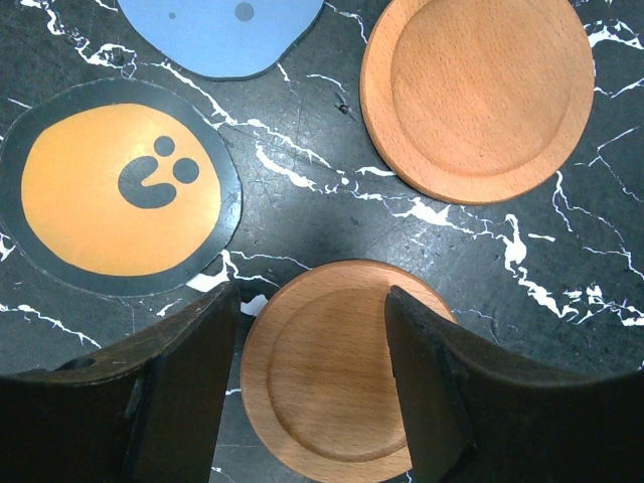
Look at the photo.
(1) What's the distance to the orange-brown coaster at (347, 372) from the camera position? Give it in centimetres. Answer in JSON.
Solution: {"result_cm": 15.4}
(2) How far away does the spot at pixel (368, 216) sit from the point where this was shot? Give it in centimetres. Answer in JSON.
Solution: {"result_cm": 15.6}
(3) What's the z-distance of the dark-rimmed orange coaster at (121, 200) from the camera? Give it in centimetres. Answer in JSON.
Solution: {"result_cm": 15.1}
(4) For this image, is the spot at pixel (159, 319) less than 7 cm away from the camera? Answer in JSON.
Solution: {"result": false}
